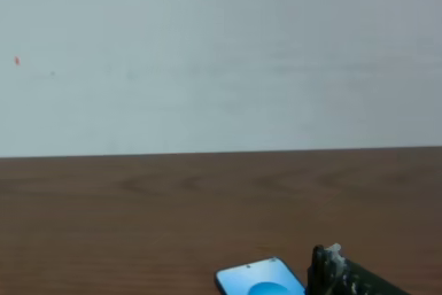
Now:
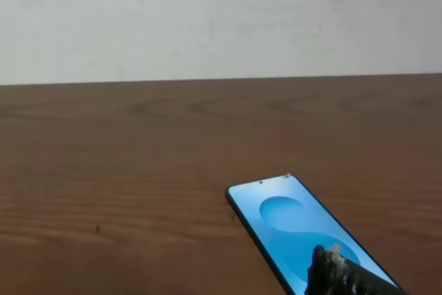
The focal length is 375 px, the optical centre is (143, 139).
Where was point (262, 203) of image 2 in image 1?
[250, 290]
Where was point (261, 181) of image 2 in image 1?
[248, 265]
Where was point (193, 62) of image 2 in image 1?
[182, 136]
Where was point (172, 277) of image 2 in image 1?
out of view
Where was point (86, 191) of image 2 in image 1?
[78, 275]
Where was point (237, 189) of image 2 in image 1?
[225, 274]
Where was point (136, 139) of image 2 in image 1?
[127, 217]
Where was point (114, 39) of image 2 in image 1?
[107, 115]
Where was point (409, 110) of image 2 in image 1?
[389, 185]
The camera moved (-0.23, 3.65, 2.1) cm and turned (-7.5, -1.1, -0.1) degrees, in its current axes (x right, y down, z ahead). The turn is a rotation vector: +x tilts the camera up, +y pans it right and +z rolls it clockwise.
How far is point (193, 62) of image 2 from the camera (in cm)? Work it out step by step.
In image 1: (182, 136)
Lens distortion: small
With the camera's turn undone = (182, 136) rotated by (7.5, 1.1, 0.1) degrees = (190, 87)
Shift in y = 87 - 62 = 25 px
Pixels from centre = 87 - 139 = -52 px
Depth = (focal length * move down - pixels from centre * move ahead) / shift = (375 * 3.65 - (-52) * 2.1) / 25 = (1368.75 - (-109.2)) / 25 = 1477.95 / 25 = 59.1 cm
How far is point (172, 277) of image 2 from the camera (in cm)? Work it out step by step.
In image 1: out of view, so can't triangulate
Depth: about 28.8 cm
